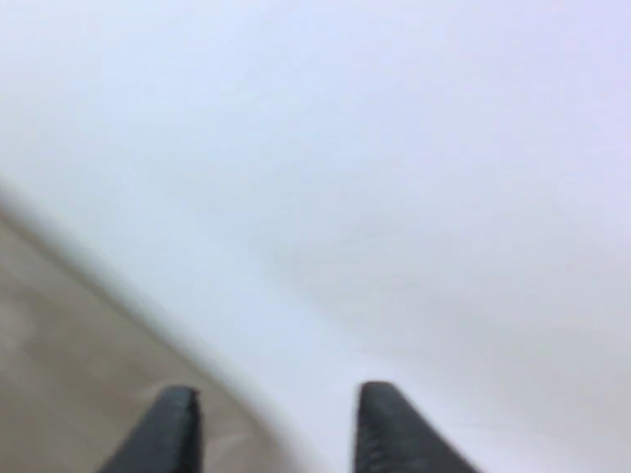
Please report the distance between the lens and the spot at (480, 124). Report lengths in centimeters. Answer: 15.0
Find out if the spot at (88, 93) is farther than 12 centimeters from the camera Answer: Yes.
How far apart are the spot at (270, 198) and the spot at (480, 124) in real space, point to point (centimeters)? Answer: 8.1
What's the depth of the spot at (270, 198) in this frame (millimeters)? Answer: 217
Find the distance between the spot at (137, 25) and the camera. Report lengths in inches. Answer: 7.8
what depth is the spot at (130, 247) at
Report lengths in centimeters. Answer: 31.1
